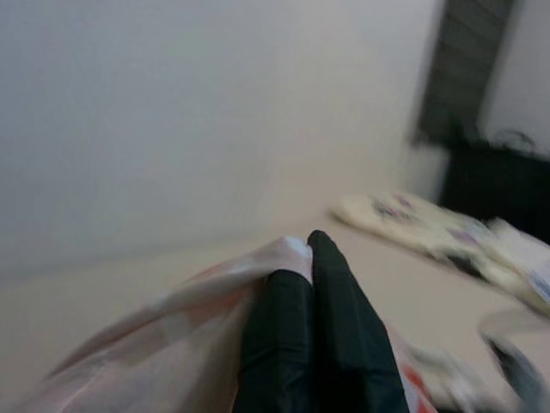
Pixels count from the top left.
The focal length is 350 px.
### From this vantage point, how far off is the point at <104, 365>?
1. 9.5 cm 2. 2.2 cm 3. 3.6 cm 4. 5.9 cm
1.

### how far is the point at <525, 308> from the point at <471, 261> in real life
1. 2.4 cm 2. 24.1 cm 3. 5.1 cm 4. 11.1 cm
2.

### what depth is the point at <200, 359> at
1. 8.5 cm 2. 27.2 cm 3. 15.3 cm
1.

### How much distance lies between the point at <200, 359> and the point at <110, 370>, point to point?
1. 2.8 cm 2. 1.6 cm
1.

### Which object, the point at <110, 370> or the point at <525, 308>, has more distance to the camera?
1. the point at <525, 308> 2. the point at <110, 370>
1.

